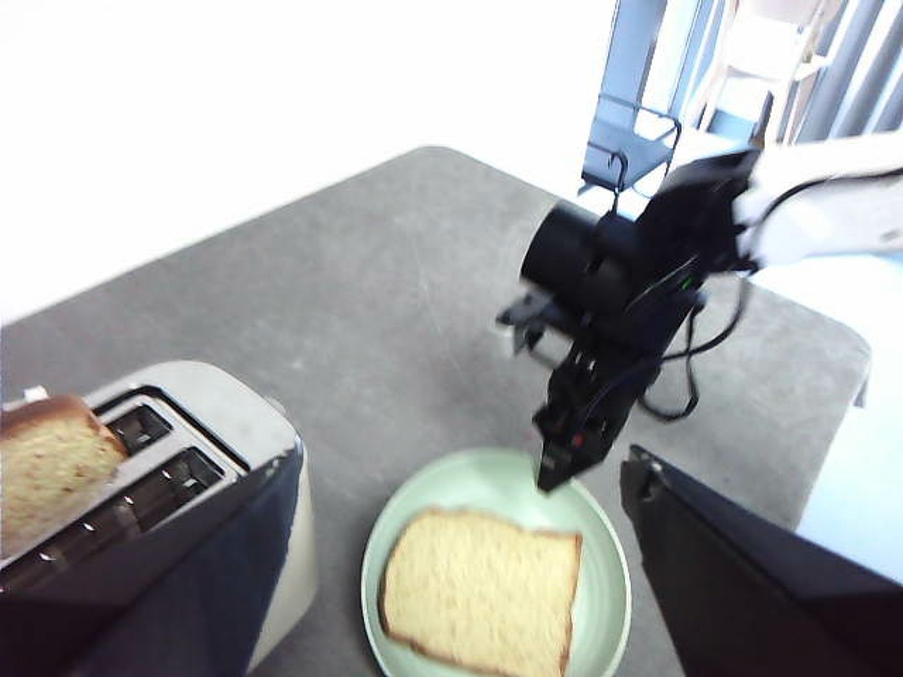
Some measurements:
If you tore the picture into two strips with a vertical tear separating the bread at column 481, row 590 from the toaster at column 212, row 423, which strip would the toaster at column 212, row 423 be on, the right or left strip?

left

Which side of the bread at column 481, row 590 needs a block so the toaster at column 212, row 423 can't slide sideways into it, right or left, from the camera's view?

left

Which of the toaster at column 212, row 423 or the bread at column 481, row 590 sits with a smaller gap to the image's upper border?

the toaster

